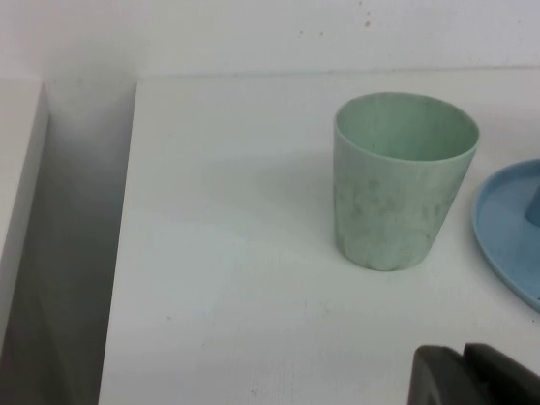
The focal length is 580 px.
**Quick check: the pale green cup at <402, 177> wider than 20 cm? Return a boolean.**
false

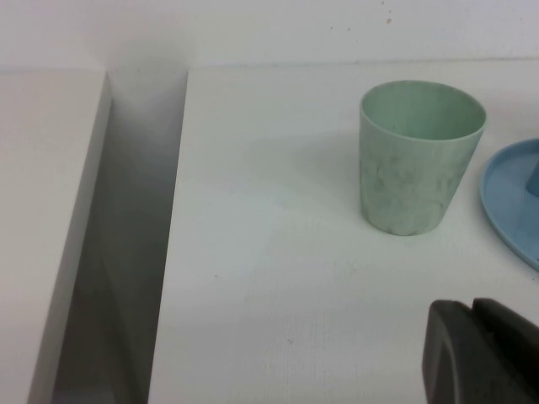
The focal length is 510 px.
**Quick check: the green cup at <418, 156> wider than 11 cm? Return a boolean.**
false

